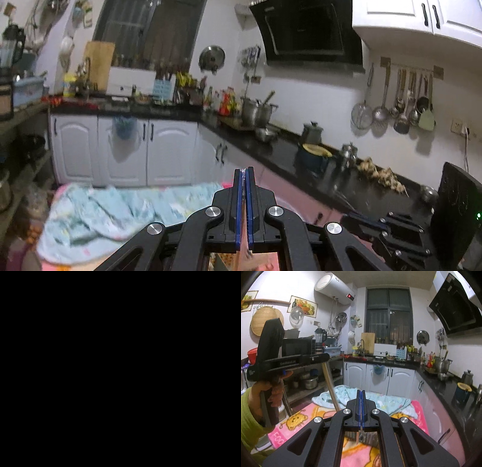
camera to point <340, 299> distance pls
About 1.41 metres from the camera.
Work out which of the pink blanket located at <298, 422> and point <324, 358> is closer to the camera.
Point <324, 358> is closer.
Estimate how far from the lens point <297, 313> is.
0.87 metres, roughly.
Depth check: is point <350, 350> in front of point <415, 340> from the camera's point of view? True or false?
false
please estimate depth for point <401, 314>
1.70 metres, roughly.
